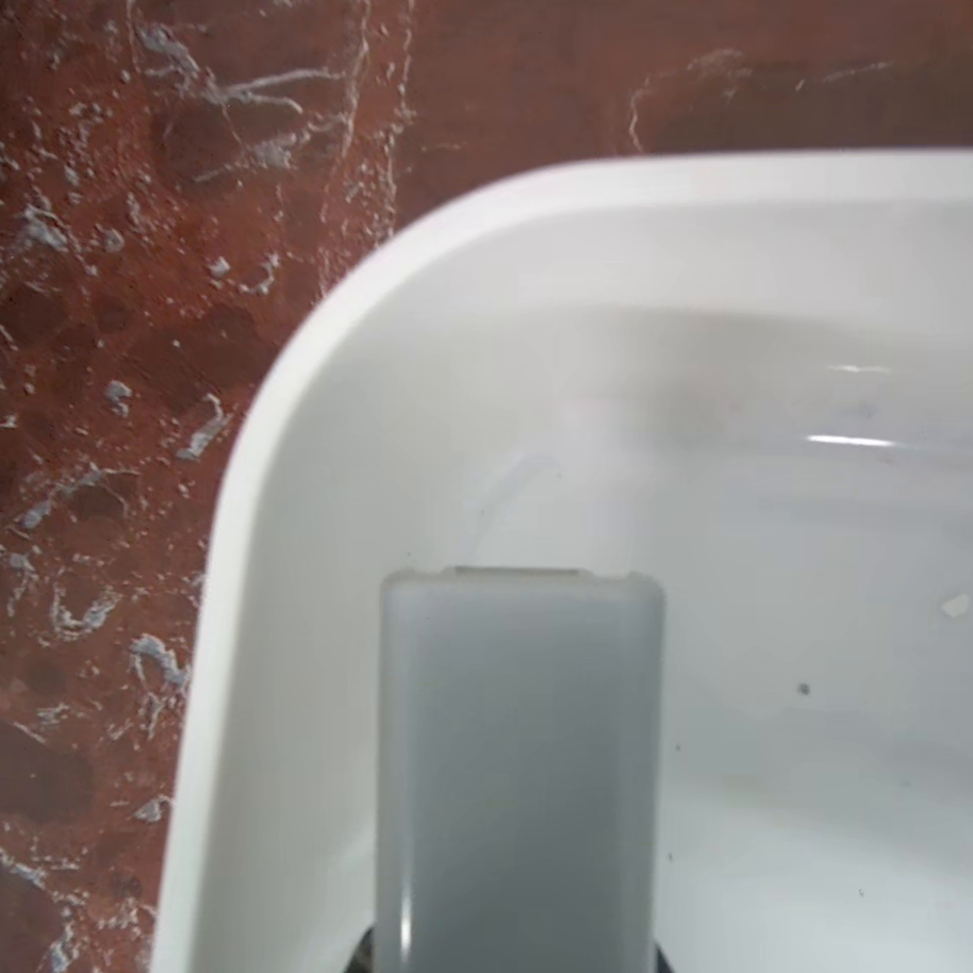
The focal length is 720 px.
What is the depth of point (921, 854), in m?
0.132
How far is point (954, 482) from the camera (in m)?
0.136
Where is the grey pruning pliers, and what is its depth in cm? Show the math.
Pixel: (518, 786)
Opposite edges: (376, 882), (653, 889)
Size in the image = √((653 − 376)² + (889 − 882)²) = 277 px
True size ≈ 2.5 cm
Depth = focal length × true size ÷ size in the image = 720 × 2.5 ÷ 277 = 6.5 cm
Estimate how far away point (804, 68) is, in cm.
15.3
